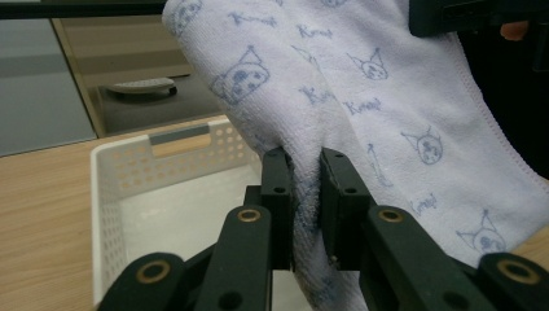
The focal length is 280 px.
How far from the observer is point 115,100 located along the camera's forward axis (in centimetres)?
180.3

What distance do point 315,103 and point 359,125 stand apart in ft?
0.163

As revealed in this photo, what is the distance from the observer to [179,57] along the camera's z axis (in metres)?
1.379

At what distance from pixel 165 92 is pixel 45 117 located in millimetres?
796

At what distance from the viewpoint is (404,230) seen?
6.5cm

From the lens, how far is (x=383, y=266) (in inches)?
2.42

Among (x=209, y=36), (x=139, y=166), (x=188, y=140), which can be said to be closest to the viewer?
(x=209, y=36)

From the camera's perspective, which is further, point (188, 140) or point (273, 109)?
point (188, 140)

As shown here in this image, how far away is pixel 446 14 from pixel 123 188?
385 mm

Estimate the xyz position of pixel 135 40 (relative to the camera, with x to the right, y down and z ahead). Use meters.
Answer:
(-0.621, -0.511, 1.243)

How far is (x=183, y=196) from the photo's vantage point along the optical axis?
15.27 inches

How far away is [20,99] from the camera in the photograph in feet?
3.668

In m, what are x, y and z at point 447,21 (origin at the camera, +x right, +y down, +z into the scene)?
(0.104, -0.081, 0.168)

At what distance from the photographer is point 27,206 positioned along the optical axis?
0.360 meters

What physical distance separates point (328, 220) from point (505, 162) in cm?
15.0

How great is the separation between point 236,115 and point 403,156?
0.093 m

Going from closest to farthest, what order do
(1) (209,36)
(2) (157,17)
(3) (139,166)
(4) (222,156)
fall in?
(1) (209,36)
(3) (139,166)
(4) (222,156)
(2) (157,17)

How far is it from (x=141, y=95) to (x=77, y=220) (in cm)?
173.2

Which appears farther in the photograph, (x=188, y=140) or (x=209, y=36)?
(x=188, y=140)

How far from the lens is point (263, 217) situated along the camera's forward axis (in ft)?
0.230

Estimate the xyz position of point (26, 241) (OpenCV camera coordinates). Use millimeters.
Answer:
(-285, 99, 321)

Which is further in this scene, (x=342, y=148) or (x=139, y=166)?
(x=139, y=166)

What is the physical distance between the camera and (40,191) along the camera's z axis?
15.07 inches
